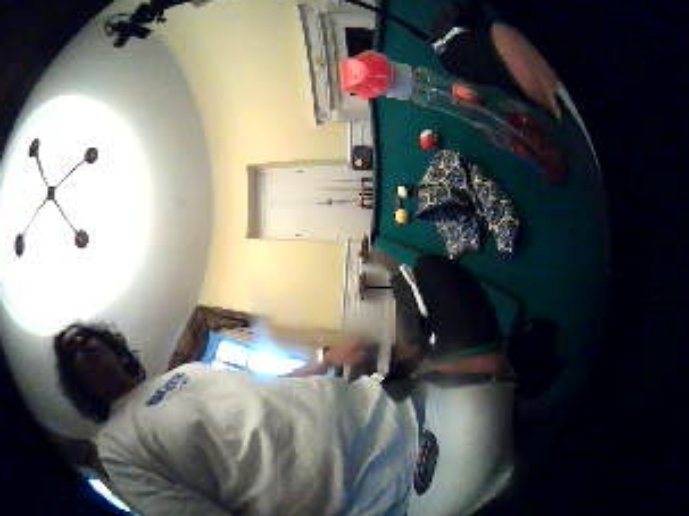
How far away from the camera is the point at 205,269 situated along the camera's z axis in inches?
118.75

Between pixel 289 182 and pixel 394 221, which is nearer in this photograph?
pixel 394 221

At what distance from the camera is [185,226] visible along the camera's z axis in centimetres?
244.3

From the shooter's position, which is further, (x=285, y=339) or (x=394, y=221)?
(x=285, y=339)

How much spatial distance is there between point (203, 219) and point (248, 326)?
239.7 centimetres

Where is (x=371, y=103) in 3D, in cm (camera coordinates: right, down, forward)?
(25.2, -110.7, 101.1)

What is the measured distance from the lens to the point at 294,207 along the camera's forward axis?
3.167 m

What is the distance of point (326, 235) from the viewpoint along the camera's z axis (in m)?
3.122

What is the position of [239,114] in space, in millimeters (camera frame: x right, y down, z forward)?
(-1677, -2513, 2097)

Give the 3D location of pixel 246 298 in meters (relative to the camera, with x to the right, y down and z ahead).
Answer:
(-1.697, 0.750, 2.757)

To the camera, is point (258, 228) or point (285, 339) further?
point (258, 228)

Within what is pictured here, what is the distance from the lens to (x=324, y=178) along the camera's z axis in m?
3.097

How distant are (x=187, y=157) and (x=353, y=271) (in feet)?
12.243

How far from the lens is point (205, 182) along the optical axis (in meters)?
2.688

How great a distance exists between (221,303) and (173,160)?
9.490 ft

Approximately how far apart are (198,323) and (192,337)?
297 millimetres

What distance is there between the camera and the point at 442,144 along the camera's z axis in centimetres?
39.3

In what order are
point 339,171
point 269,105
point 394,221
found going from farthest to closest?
1. point 339,171
2. point 269,105
3. point 394,221

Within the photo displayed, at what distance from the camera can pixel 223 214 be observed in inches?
126.23

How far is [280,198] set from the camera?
317.3 centimetres

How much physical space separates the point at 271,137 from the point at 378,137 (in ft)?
7.877

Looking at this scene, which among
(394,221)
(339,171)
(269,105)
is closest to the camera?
(394,221)

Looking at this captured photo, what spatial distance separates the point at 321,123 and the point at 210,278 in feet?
11.853
